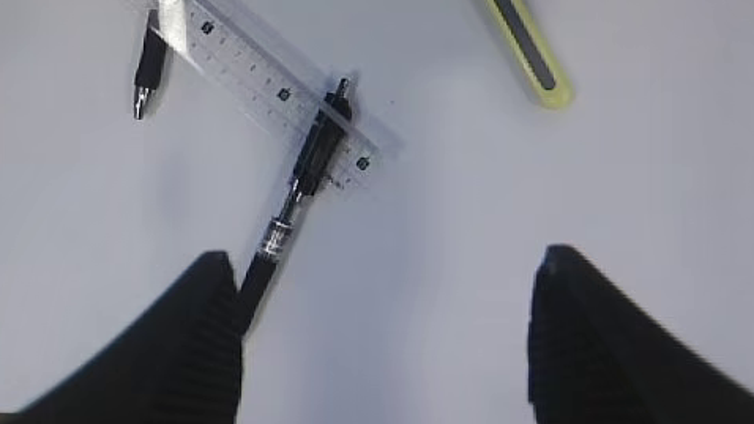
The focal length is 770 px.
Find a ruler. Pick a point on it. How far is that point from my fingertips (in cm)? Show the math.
Where the fingertips would meet: pixel (378, 271), depth ≈ 12.1 cm
Ruler: pixel (210, 29), depth ≈ 37.1 cm
Ahead = object depth − fingertip depth = 37.1 − 12.1 = 25.0 cm
Right of the fingertips ≈ -8.3 cm
Down from the fingertips ≈ -6.4 cm
Distance = √(ahead² + right² + down²) = √(25.0² + (-8.3)² + (-6.4)²) = 27.1 cm
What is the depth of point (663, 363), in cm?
8.4
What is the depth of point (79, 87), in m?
0.389
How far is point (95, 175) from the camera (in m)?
0.386
